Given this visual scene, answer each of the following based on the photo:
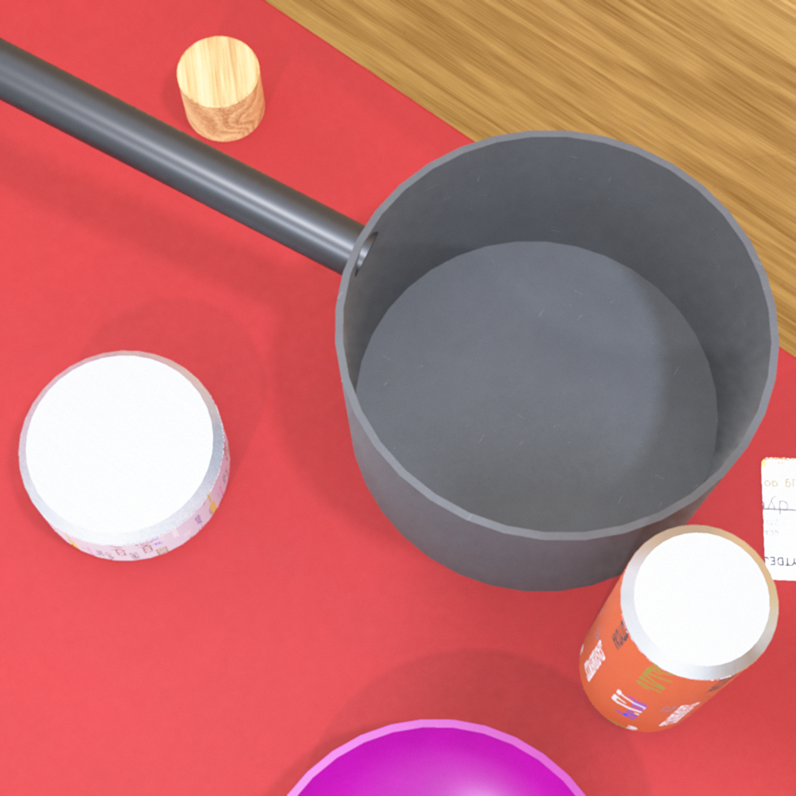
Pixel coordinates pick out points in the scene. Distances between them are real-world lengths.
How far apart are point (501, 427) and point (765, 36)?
29.6cm

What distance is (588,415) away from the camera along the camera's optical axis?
0.675 meters

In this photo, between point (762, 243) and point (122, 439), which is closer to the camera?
point (122, 439)

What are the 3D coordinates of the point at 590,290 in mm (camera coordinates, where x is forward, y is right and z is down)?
(696, 87, -49)

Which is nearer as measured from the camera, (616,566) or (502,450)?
(616,566)

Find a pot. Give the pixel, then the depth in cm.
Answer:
(505, 331), 68.9 cm

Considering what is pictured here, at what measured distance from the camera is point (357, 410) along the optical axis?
1.901 feet

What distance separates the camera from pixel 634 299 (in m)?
0.694

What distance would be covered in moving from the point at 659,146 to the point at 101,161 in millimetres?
403

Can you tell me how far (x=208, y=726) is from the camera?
0.633m

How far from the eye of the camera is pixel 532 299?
69.4cm

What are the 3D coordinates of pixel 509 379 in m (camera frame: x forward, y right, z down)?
(0.681, 0.049, -0.008)

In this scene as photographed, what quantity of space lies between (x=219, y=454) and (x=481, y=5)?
46.0 cm

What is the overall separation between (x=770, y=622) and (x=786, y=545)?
151 mm

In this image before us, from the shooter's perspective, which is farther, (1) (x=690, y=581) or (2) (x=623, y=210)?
(2) (x=623, y=210)

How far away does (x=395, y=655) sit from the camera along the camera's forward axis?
2.111 ft

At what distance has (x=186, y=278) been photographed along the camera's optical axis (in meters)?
0.702

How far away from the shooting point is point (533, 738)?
63.2cm

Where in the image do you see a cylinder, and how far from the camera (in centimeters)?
(221, 88), 69.8 centimeters
